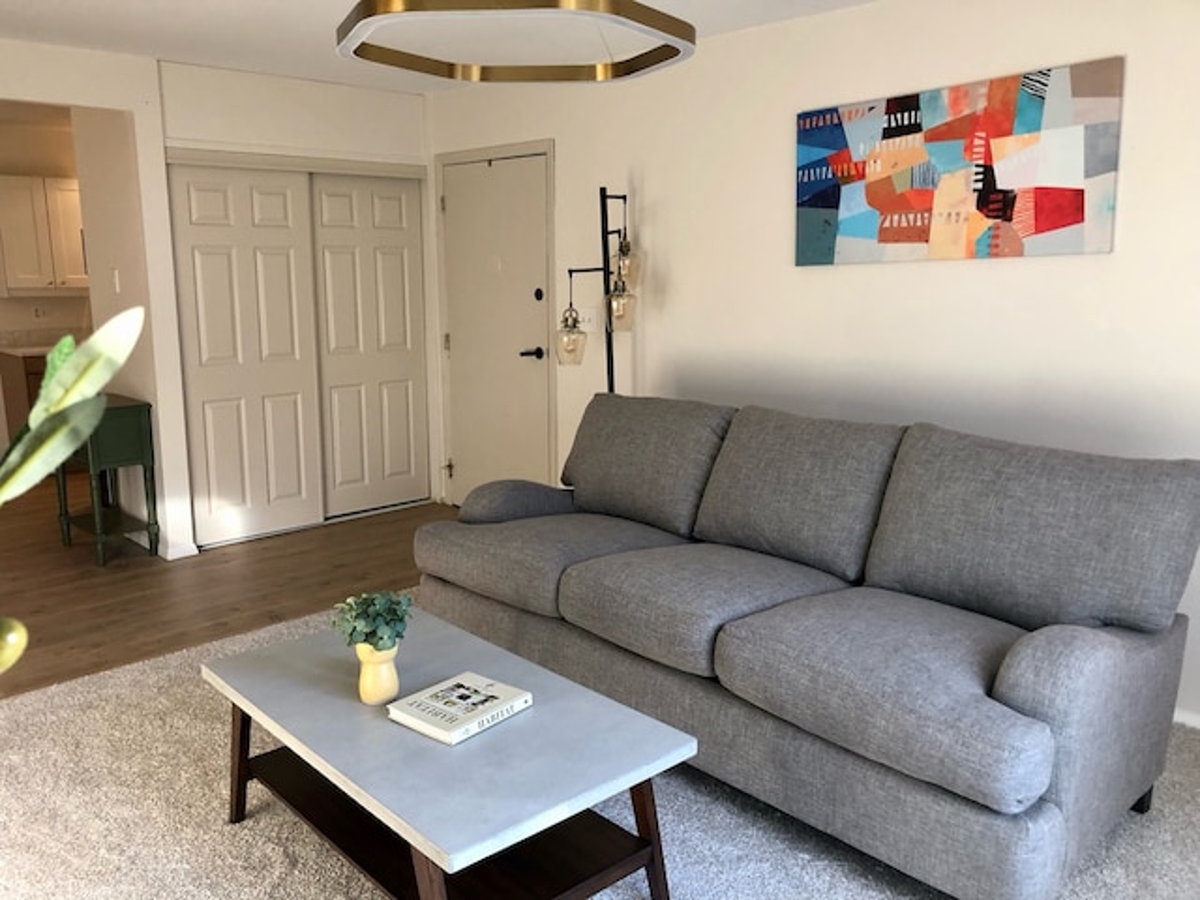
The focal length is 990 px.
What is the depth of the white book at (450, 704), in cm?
205.3
